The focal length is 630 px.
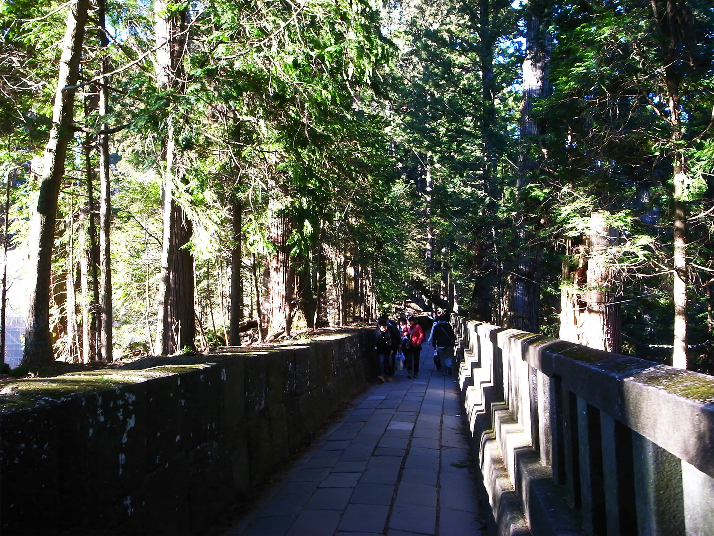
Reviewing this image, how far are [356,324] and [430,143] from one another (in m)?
9.04

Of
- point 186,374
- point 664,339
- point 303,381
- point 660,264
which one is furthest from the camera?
point 664,339

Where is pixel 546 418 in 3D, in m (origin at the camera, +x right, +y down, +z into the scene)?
(1.06, 0.84, 3.54)

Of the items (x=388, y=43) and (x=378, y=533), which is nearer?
(x=378, y=533)

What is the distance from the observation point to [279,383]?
6.91 meters

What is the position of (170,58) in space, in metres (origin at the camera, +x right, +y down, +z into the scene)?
(-2.63, -2.94, 8.87)

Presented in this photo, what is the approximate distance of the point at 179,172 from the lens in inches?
355

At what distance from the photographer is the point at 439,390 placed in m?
13.5

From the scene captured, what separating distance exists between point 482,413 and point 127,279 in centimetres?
1585

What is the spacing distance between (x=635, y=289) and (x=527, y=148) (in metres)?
4.14

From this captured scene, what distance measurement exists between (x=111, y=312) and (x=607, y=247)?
9140 millimetres

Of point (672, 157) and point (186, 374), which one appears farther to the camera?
point (672, 157)

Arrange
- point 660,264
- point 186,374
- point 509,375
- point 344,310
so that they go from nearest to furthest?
point 186,374
point 509,375
point 660,264
point 344,310

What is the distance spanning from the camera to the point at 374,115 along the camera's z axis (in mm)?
14977

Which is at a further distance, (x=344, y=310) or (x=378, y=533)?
(x=344, y=310)

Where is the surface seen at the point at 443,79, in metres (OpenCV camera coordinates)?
(3.63, -7.92, 26.61)

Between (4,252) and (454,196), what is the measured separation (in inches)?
740

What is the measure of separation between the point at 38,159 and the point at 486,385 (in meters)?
9.90

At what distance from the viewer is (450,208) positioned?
82.5 ft

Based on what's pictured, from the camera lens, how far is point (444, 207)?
2506 centimetres

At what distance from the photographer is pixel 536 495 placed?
312cm

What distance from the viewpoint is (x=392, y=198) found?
20.8 m

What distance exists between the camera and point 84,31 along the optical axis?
8016mm
